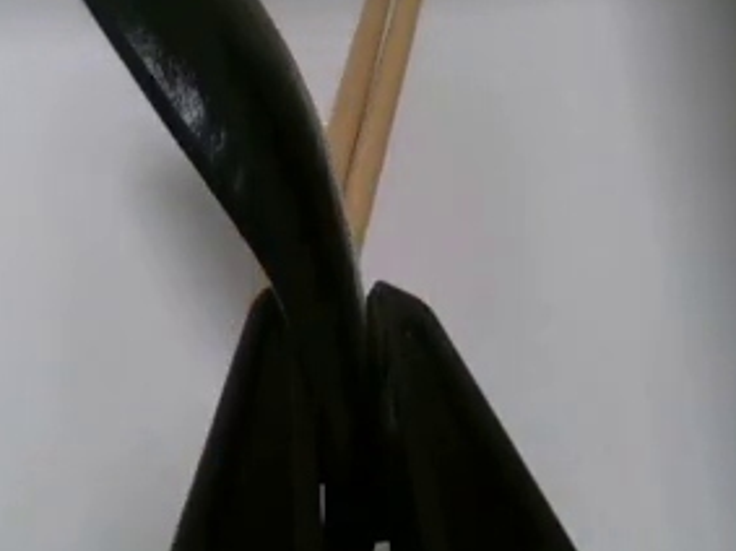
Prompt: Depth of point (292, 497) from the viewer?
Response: 8.1 cm

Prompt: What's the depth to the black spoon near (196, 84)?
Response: 8.5 cm

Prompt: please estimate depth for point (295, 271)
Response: 9.1 cm

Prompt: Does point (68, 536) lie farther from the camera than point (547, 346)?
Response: No

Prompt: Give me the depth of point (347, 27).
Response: 19.6 cm

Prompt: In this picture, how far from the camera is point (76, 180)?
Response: 17.7 cm

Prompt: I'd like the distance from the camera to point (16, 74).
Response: 17.9 cm

